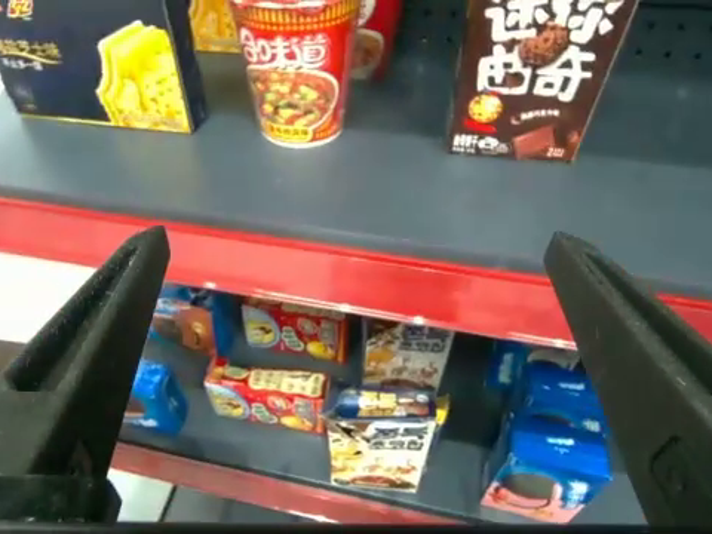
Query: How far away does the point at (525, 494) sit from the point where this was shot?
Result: I'd say 527 mm.
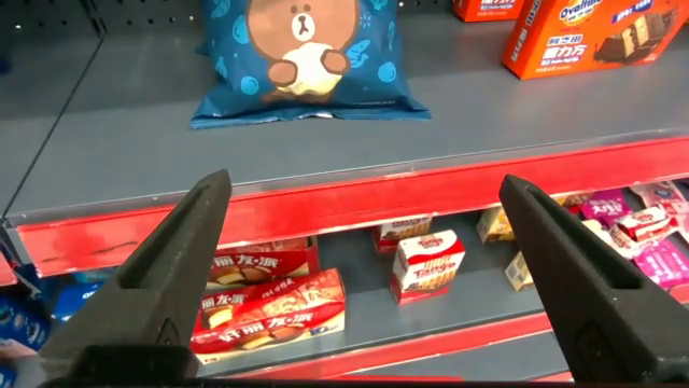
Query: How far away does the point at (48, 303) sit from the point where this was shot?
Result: I'd say 584 mm.
